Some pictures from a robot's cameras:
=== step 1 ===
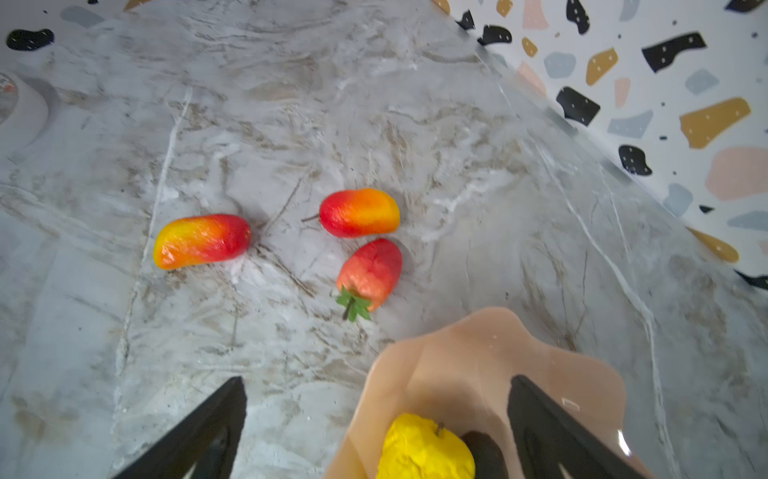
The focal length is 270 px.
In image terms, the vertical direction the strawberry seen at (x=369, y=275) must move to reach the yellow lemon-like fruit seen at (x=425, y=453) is down.
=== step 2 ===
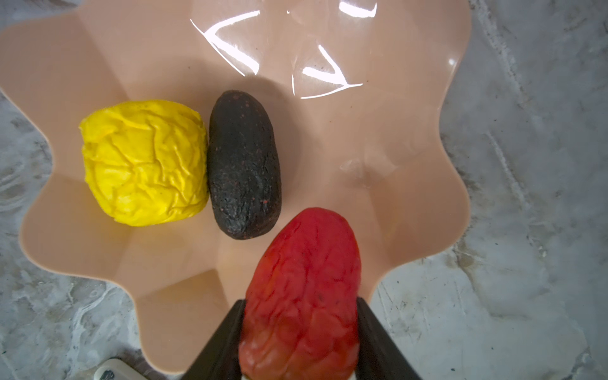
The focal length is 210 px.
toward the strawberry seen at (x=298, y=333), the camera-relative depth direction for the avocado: closer
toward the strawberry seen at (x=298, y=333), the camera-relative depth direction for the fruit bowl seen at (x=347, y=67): closer
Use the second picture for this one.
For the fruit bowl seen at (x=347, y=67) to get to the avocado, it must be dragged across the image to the left.
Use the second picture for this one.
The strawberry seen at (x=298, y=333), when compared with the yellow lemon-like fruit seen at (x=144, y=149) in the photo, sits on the right.
